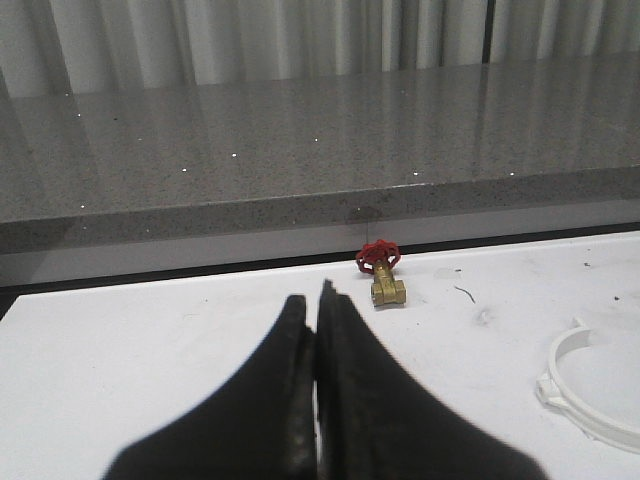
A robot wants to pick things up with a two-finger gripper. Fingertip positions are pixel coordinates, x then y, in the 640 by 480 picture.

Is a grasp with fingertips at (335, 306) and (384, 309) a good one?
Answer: No

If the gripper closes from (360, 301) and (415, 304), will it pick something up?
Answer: Yes

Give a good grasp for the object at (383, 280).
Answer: [[356, 285], [421, 292]]

